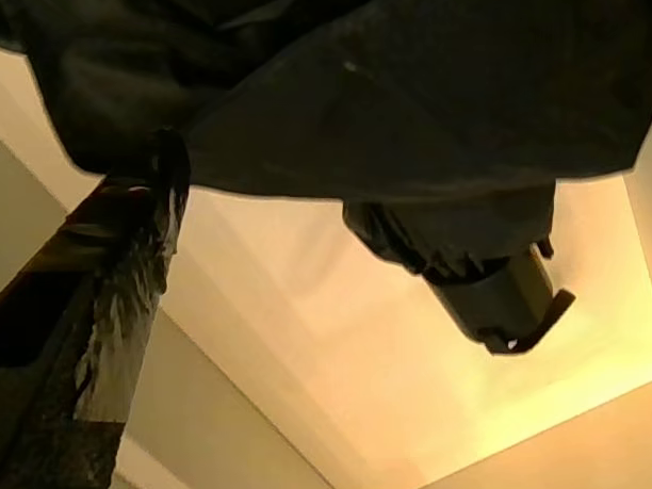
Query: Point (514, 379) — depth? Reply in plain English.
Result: About 31.3cm.
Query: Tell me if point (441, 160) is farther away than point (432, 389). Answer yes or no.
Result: No.
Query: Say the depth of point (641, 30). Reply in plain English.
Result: It's roughly 11.5cm from the lens.
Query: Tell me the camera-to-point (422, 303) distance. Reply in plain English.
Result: 27.2cm.
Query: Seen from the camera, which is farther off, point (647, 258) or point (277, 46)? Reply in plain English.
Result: My answer is point (647, 258).
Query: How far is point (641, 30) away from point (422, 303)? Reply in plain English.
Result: Best guess: 16.9cm.
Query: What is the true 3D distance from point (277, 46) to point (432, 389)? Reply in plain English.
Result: roughly 21.4cm
